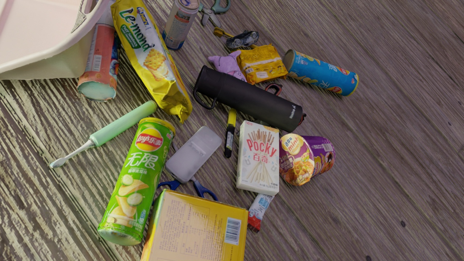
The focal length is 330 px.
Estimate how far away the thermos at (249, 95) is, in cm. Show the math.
Edges: (195, 82), (300, 124)
Actual span across the view ≈ 25.2 cm
Apparent span = √((300 - 195)² + (124 - 82)²) = 113 px
Distance = focal length · actual span / apparent span = 330 · 25.2 / 113 = 73.6 cm
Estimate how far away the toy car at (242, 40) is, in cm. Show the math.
Edges: (227, 47), (258, 33)
Actual span across the view ≈ 8.8 cm
Apparent span = √((258 - 227)² + (47 - 33)²) = 34 px
Distance = focal length · actual span / apparent span = 330 · 8.8 / 34 = 85.4 cm
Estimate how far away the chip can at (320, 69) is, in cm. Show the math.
Edges: (282, 60), (356, 87)
Actual span across the view ≈ 21.7 cm
Apparent span = √((356 - 282)² + (87 - 60)²) = 79 px
Distance = focal length · actual span / apparent span = 330 · 21.7 / 79 = 90.6 cm
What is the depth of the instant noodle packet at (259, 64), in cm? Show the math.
Edges: (239, 68), (281, 59)
Actual span across the view ≈ 10.9 cm
Apparent span = √((281 - 239)² + (68 - 59)²) = 43 px
Distance = focal length · actual span / apparent span = 330 · 10.9 / 43 = 83.7 cm
